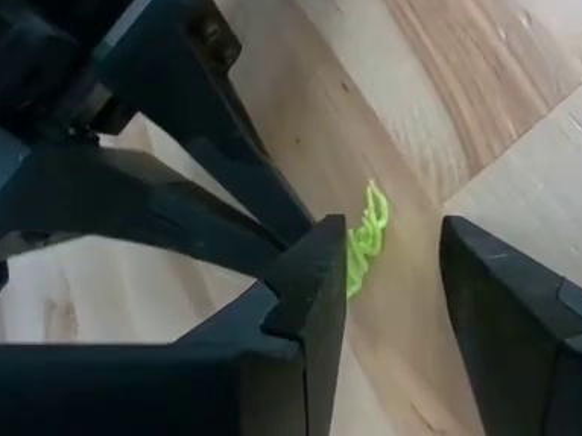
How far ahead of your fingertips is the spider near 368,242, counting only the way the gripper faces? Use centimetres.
1.5 cm
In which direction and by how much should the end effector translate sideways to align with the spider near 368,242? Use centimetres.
0.8 cm to the left
